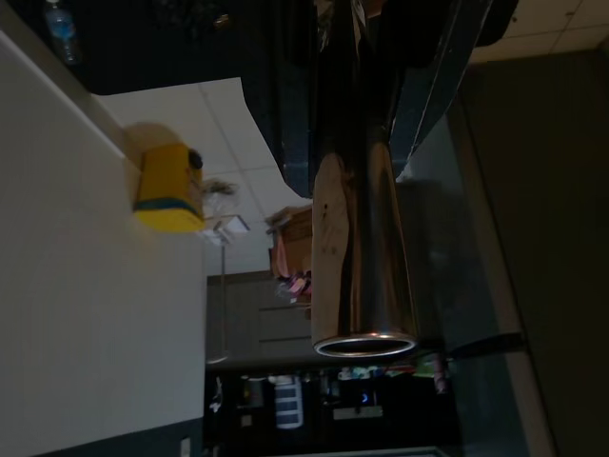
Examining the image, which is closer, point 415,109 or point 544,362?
point 415,109

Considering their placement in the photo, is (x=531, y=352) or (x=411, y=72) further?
(x=531, y=352)

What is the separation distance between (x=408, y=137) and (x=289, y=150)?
24 millimetres

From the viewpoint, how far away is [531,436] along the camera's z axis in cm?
79.6

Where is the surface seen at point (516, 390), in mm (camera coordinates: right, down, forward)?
(485, 347, 827)

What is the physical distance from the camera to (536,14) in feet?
3.229

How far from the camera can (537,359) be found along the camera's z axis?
32.81 inches

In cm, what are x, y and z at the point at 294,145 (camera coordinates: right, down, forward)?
(-0.1, -1.8, 7.6)

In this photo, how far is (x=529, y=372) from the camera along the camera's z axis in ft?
2.716

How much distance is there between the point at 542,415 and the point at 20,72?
1414 mm

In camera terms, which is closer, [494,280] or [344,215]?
[344,215]

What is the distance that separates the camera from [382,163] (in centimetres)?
6.9

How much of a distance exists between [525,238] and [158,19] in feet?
3.426

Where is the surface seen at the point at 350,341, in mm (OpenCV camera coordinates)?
(9, 19, 67)

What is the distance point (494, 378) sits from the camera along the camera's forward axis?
924mm

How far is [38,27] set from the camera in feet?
2.921

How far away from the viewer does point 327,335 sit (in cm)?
6.6

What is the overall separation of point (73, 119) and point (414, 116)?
120.3 centimetres

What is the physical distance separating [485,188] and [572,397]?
52.5cm

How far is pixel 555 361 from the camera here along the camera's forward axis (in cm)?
83.1

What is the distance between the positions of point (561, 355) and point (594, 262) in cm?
24.4
